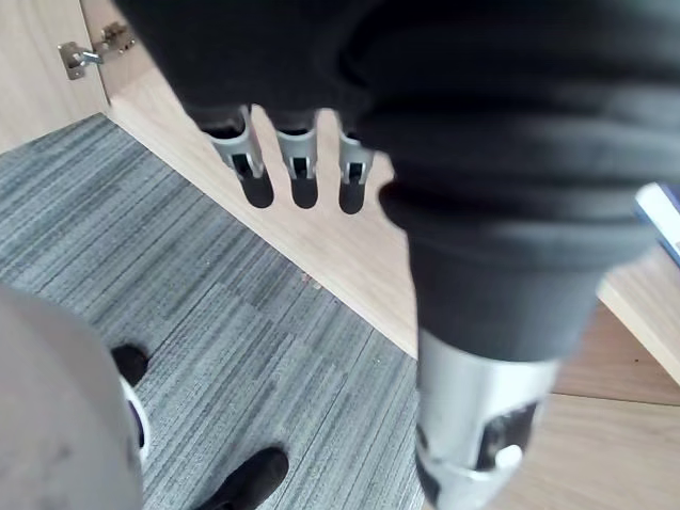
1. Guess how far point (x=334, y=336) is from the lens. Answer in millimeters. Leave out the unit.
633
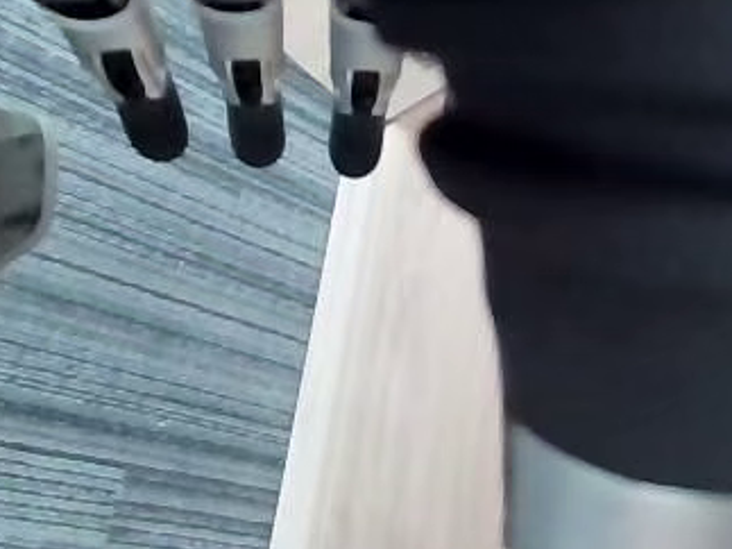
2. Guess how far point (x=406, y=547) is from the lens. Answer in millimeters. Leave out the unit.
465
